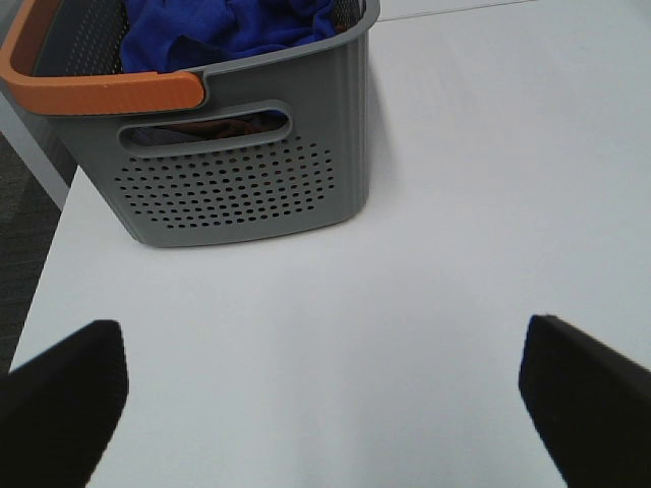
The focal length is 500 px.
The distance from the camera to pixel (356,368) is 38 cm.
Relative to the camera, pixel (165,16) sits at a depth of 53 cm.
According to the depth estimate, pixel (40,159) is 57 cm from the camera.
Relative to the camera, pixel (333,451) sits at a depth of 34 cm.
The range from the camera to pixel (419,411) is 35 cm.
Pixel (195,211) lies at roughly 42 cm from the camera.
